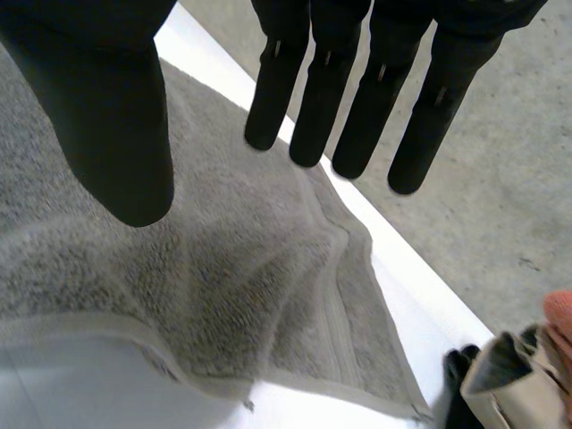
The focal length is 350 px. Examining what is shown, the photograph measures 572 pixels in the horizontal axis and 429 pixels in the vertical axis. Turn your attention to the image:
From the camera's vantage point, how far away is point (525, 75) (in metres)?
0.484

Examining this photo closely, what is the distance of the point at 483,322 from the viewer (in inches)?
21.28

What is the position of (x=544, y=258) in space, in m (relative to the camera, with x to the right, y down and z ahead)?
(0.370, 0.067, 0.493)

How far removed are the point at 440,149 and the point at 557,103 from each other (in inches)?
6.08

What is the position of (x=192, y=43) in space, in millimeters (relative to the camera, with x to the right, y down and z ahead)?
(-163, -303, 631)

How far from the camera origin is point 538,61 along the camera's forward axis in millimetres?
475

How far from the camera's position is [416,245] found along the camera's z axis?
0.574 meters

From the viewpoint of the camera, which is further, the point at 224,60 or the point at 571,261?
the point at 224,60

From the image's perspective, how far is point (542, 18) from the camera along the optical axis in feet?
1.543

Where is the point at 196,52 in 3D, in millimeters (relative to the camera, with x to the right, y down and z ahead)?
(-151, -277, 610)

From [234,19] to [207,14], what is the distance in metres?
0.078

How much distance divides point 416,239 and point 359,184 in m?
0.133

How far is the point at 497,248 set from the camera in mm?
520

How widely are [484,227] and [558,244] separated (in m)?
0.091

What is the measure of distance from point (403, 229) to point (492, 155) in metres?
0.170

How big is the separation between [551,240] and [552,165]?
104mm

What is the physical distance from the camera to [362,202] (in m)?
0.590

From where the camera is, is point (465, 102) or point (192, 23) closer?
point (465, 102)

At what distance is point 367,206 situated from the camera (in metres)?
0.591

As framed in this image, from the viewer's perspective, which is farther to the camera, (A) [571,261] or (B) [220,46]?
(B) [220,46]

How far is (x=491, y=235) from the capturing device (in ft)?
1.713
